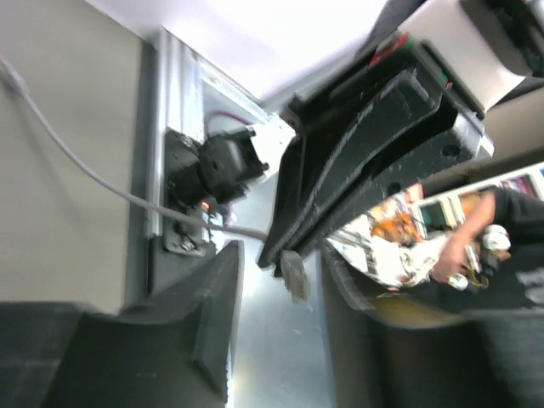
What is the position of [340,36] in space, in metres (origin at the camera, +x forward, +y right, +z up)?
(0.662, 0.129, 0.336)

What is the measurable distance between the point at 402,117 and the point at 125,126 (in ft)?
1.401

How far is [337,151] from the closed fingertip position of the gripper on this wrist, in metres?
0.055

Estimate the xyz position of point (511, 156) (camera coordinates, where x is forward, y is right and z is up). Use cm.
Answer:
(341.9, 244.6, 49.6)

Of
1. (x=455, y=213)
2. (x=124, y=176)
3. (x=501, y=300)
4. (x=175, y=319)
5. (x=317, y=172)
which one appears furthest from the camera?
(x=455, y=213)

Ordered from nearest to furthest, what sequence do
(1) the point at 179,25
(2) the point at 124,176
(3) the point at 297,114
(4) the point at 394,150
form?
(4) the point at 394,150, (3) the point at 297,114, (2) the point at 124,176, (1) the point at 179,25

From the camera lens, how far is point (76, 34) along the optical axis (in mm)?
451

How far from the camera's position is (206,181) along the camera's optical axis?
1.462 ft

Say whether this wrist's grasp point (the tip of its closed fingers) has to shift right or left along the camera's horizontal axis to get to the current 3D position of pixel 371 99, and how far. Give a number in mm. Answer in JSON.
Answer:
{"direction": "right", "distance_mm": 44}

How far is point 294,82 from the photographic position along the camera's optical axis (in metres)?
0.770

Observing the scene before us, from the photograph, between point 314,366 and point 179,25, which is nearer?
point 179,25

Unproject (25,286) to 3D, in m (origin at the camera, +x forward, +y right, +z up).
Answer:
(0.311, -0.238, -0.078)

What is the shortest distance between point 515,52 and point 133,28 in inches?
23.92

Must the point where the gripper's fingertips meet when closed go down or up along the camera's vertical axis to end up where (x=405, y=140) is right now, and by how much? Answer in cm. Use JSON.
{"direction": "up", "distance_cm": 4.9}

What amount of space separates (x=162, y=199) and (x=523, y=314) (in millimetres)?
471

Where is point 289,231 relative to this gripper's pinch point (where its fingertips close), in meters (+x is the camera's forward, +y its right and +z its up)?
(0.029, 0.006, 0.005)

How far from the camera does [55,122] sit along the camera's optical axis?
1.269ft

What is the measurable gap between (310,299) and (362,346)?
2.249 ft

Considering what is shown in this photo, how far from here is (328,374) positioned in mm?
686

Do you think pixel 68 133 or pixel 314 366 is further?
pixel 314 366

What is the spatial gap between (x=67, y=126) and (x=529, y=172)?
3.894 m

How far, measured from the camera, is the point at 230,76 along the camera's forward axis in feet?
2.409

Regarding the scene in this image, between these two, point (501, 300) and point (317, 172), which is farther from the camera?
point (501, 300)

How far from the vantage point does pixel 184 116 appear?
0.572 m

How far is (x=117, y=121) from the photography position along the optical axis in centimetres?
46.1

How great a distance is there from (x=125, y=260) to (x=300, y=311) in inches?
15.30

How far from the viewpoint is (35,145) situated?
359mm
